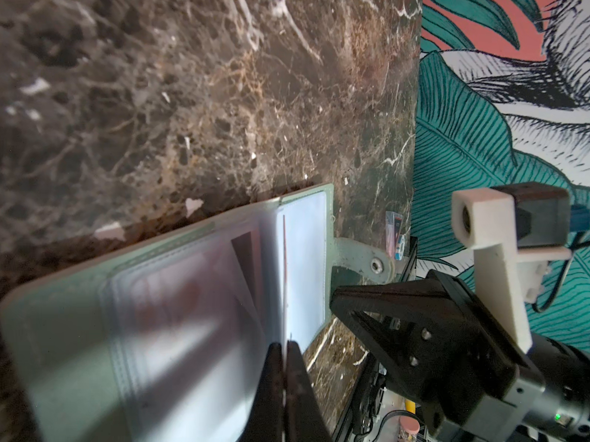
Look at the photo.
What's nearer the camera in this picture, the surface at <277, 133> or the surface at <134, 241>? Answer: surface at <134, 241>
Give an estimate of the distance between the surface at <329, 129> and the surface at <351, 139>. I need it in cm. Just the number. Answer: 4.3
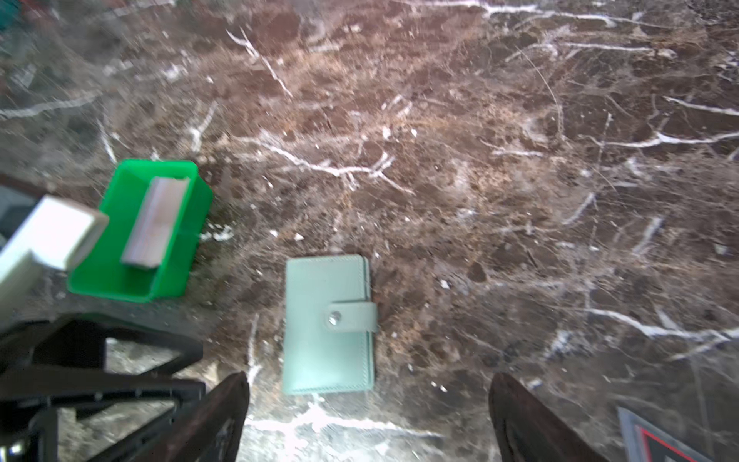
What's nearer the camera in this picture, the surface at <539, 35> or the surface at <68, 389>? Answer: surface at <68, 389>
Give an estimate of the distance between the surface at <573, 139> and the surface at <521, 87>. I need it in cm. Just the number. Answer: 7.8
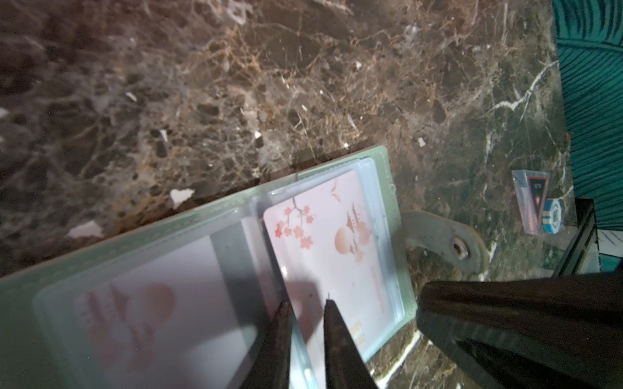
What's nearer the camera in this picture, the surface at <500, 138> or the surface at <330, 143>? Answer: surface at <330, 143>
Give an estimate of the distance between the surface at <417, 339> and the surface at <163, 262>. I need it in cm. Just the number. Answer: 16.6
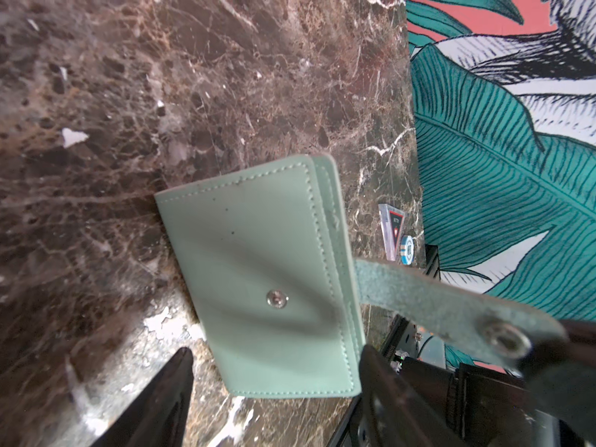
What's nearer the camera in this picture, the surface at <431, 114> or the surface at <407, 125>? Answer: surface at <407, 125>
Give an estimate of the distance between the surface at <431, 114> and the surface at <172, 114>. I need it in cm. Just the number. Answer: 50.7
